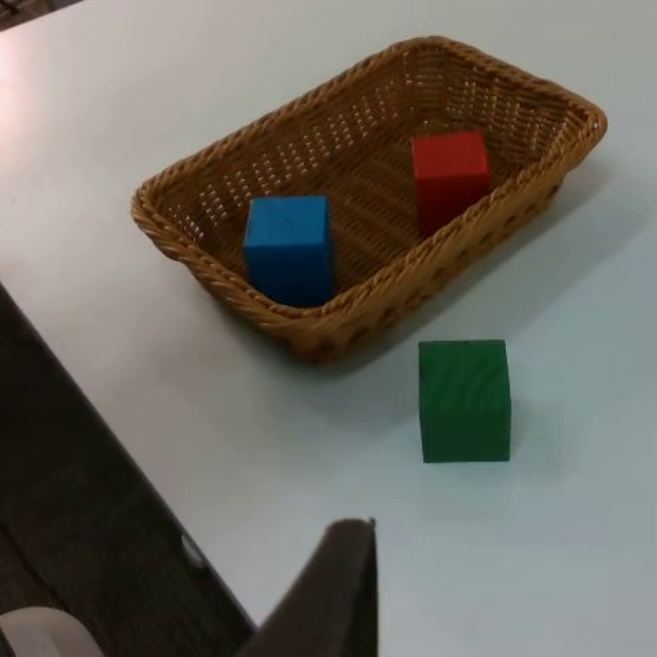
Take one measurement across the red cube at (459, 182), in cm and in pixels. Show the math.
True size ≈ 4.7 cm
Edge pixels: (417, 186), (488, 180)
Size in pixels = √((488 - 417)² + (186 - 180)²) = 71 px
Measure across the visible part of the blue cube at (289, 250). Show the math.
True size ≈ 5.2 cm
Edge pixels: (245, 252), (331, 250)
Size in pixels = √((331 - 245)² + (252 - 250)²) = 86 px
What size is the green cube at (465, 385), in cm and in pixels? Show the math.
True size ≈ 6.6 cm
Edge pixels: (465, 341), (465, 461)
Size in pixels = 461 - 341 = 120 px
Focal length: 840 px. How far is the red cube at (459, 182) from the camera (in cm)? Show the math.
Depth = focal length · true size / size in pixels = 840 · 4.7 / 71 = 55.6 cm
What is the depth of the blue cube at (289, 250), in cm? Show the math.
Depth = focal length · true size / size in pixels = 840 · 5.2 / 86 = 50.8 cm
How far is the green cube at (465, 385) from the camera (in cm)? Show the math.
Depth = focal length · true size / size in pixels = 840 · 6.6 / 120 = 46.2 cm
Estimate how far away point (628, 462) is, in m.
0.464
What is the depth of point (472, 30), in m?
0.795
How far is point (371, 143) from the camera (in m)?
0.660
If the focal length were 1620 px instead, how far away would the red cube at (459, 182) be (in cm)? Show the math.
Depth = focal length · true size / size in pixels = 1620 · 4.7 / 71 = 107.2 cm
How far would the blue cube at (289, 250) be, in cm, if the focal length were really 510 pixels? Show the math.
Depth = focal length · true size / size in pixels = 510 · 5.2 / 86 = 30.8 cm
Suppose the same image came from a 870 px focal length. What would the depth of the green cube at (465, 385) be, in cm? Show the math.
Depth = focal length · true size / size in pixels = 870 · 6.6 / 120 = 47.9 cm
